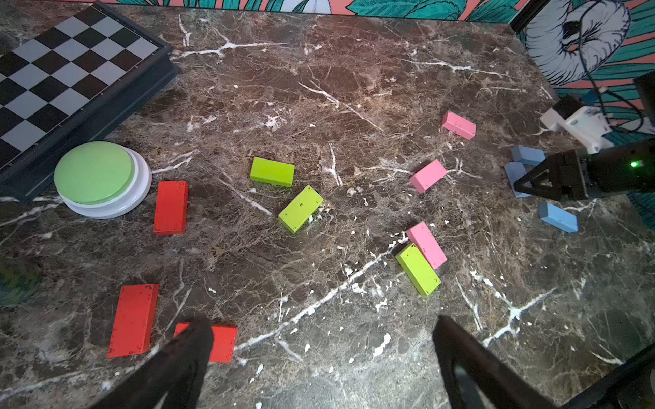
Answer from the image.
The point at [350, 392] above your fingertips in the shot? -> No.
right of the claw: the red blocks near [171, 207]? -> No.
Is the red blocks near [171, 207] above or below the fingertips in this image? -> Above.
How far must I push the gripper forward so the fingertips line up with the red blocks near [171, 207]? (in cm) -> ~17.8 centimeters.
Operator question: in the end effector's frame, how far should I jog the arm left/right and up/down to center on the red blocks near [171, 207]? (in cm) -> Left: 18.0 centimeters; down: 4.5 centimeters.
